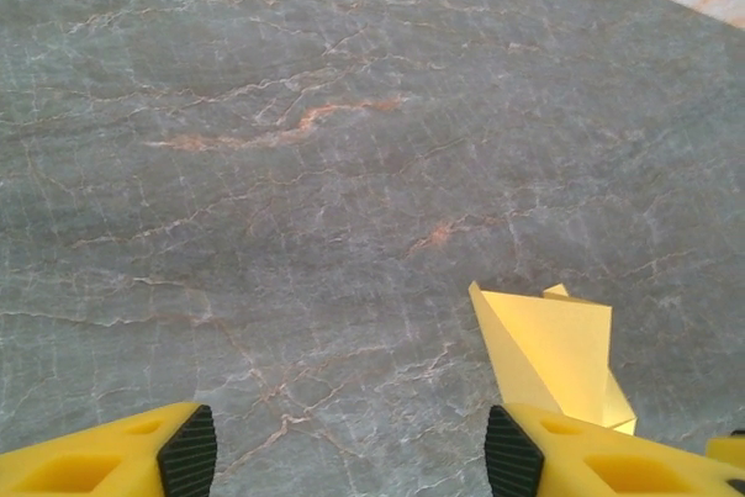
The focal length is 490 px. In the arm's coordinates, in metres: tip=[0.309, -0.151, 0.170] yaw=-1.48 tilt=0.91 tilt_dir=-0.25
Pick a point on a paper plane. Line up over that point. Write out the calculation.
Paper plane: at (549, 340)
Where the gripper would land: (222, 438)
Offset right in the image: about 0.179 m
Offset up in the image: about 0.052 m
Image right, in the arm's axes = (cos(yaw), sin(yaw)) = (cos(-1.48), sin(-1.48)) = (0.091, -0.996)
Image up, in the arm's axes = (-sin(yaw), cos(yaw)) = (0.996, 0.091)
Move = offset right * image right + offset up * image up = 0.179 * (0.091, -0.996) + 0.052 * (0.996, 0.091) = (0.068, -0.174) m
Goal = tip + move = (0.309, -0.151) + (0.068, -0.174) = (0.377, -0.325) m
Distance to move = sqrt(0.068^2 + (-0.174)^2) = 0.187 m
Lined up before moving (within 0.02 m)? 0.187 >= 0.02, so no
